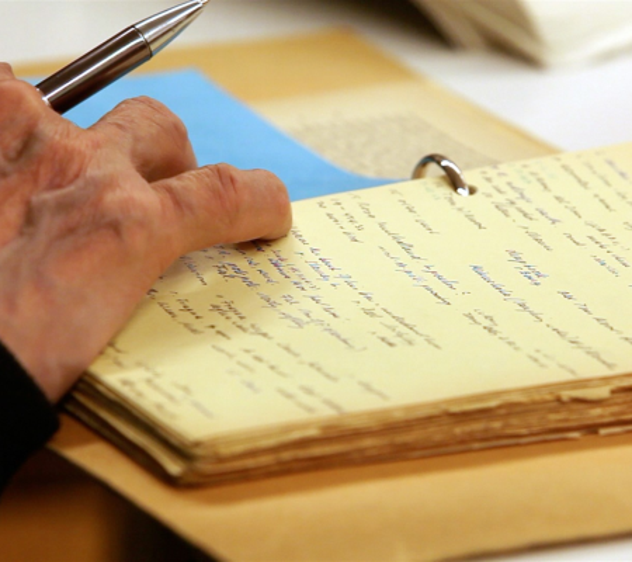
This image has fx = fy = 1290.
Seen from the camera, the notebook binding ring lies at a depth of 0.55 meters.
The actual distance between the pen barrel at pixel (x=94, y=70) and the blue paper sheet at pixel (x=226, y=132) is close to 0.18 meters.
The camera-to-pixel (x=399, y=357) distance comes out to 0.45 meters.
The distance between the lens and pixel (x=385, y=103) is 0.77 meters.
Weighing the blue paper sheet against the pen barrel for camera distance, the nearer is the pen barrel.
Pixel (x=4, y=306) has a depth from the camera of 0.44 meters.
